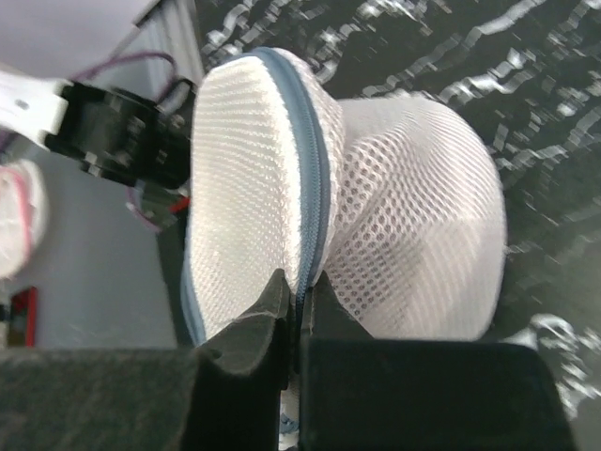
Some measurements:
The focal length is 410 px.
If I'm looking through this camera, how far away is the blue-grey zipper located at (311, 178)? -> About 4.7in.
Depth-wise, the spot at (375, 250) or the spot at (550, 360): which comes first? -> The spot at (375, 250).
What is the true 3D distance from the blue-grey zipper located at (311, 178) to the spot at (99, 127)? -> About 12.5in.
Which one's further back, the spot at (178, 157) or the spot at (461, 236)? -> The spot at (178, 157).
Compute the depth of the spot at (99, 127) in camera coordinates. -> About 14.5in.
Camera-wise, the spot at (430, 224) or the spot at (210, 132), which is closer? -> The spot at (430, 224).
